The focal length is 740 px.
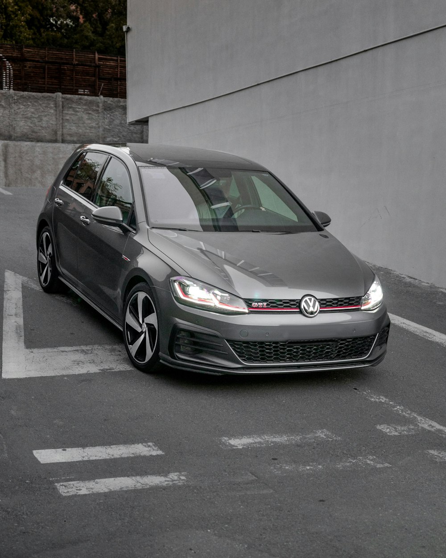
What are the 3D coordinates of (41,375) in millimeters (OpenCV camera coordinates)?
(-1356, 720, 5520)

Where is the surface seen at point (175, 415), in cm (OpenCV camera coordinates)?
(-31, 89, 484)

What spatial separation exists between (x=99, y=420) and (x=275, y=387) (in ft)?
4.59

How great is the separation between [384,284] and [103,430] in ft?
19.9

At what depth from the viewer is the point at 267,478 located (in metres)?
3.96

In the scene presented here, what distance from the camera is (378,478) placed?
4023mm

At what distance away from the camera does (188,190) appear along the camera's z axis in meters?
6.36

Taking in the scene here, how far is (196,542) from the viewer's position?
10.6ft

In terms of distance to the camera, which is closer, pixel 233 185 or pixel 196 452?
pixel 196 452

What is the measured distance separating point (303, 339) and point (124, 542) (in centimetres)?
226

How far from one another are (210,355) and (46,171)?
1819 centimetres

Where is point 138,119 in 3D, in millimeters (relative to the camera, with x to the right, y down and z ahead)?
(-2566, -4841, 22469)

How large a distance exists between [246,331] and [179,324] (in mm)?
480

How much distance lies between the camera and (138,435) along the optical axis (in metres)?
4.49

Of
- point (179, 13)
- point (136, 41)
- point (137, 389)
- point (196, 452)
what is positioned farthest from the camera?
point (136, 41)

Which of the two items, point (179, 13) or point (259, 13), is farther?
point (179, 13)

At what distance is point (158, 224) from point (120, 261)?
429 mm

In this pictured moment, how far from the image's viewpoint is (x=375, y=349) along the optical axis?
5.55 meters

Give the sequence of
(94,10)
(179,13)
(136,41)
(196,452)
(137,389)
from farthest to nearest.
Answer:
(94,10)
(136,41)
(179,13)
(137,389)
(196,452)

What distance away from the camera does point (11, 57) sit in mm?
33375

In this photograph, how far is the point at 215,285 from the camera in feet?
16.8

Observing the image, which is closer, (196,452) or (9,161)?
(196,452)

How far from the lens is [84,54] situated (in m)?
35.7
